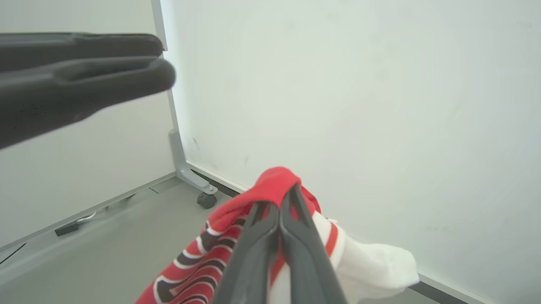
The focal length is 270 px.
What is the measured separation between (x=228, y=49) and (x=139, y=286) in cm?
67.8

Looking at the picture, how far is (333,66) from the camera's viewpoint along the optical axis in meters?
0.576

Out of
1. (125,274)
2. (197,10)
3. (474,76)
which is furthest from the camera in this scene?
(197,10)

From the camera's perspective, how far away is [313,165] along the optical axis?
0.694 metres

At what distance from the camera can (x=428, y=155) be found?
19.69 inches

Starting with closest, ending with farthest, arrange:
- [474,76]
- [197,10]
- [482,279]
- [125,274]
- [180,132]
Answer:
[474,76], [482,279], [125,274], [197,10], [180,132]

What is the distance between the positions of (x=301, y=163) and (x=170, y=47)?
582mm

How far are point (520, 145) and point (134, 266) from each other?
929mm

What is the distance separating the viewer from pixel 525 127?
1.268 ft

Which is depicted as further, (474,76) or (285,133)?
(285,133)

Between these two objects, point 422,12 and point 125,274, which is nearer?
point 422,12

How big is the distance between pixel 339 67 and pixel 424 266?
0.510 m

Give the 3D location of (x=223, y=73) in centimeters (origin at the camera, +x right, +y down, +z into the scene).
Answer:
(-13.6, -22.9, 80.2)

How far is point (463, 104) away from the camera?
1.437 feet

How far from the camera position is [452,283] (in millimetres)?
535

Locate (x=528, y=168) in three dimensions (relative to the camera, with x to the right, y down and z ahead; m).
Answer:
(0.444, 0.025, 0.396)

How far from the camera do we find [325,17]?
21.94 inches

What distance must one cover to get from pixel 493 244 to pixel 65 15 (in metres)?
1.120

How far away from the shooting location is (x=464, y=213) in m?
0.483

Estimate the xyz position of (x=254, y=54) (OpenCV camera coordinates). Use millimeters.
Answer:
(-40, -253, 707)

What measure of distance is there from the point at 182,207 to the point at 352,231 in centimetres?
60.1

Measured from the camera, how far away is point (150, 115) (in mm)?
883
